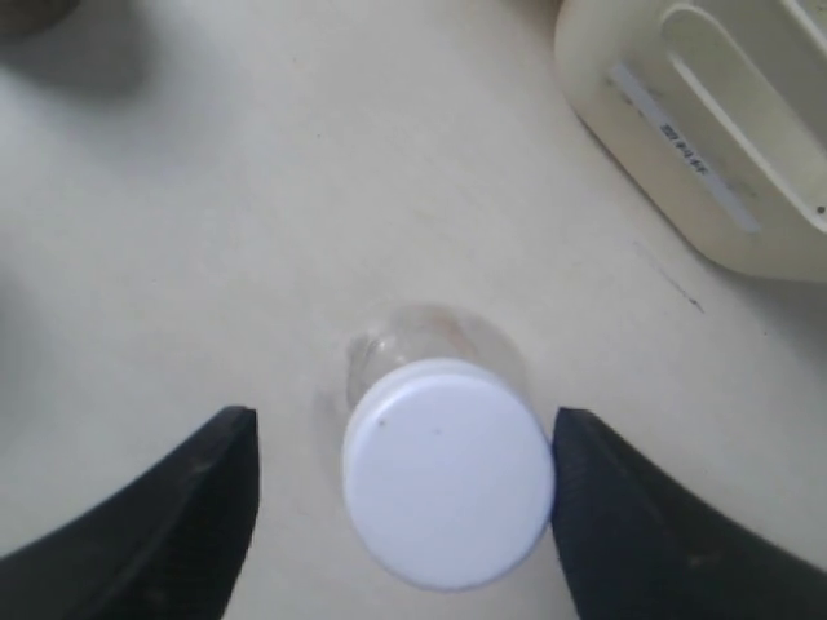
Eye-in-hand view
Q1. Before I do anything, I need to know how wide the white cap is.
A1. around 3.8 centimeters

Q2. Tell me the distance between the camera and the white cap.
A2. around 11.4 centimeters

